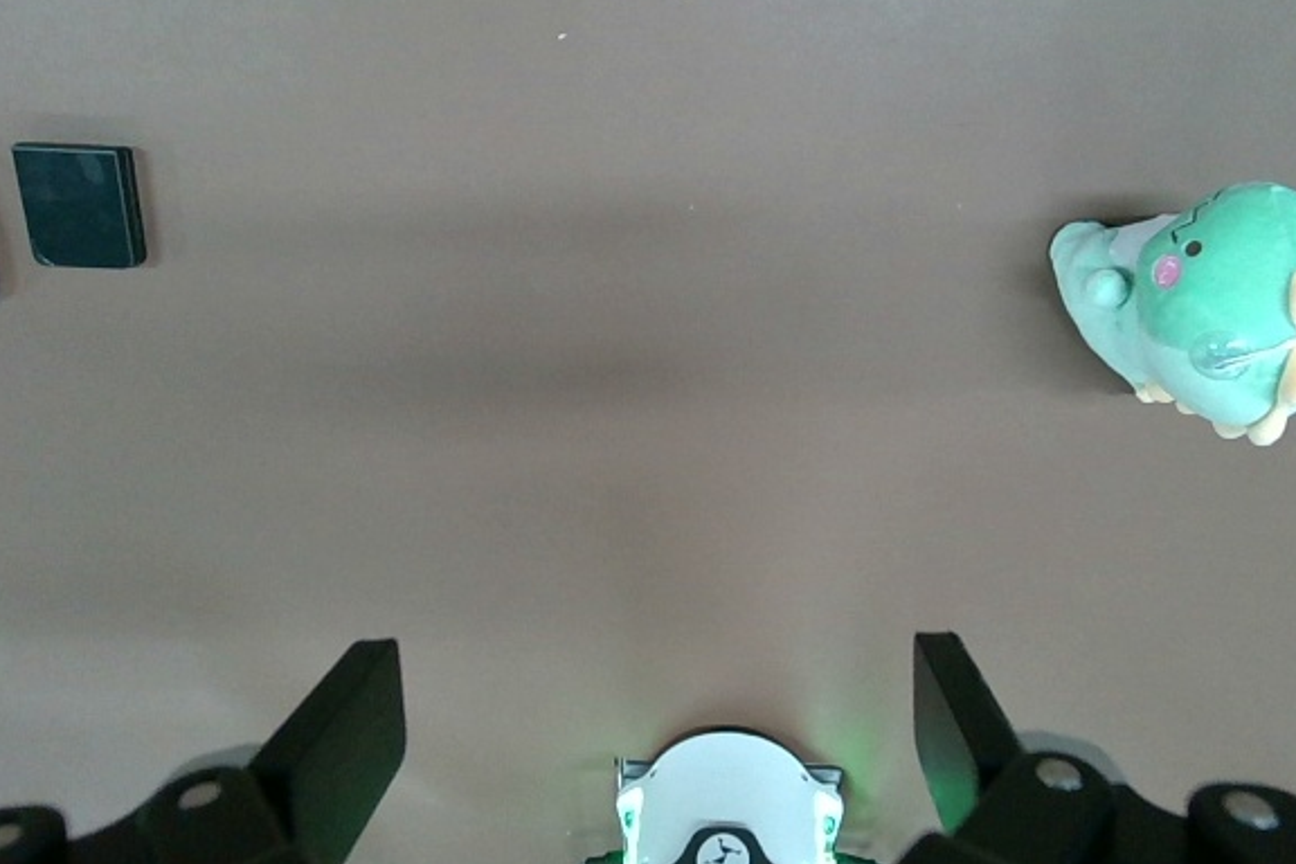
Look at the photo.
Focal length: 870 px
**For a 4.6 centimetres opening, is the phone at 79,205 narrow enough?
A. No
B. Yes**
A.

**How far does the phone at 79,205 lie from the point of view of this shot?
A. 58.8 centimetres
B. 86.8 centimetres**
A.

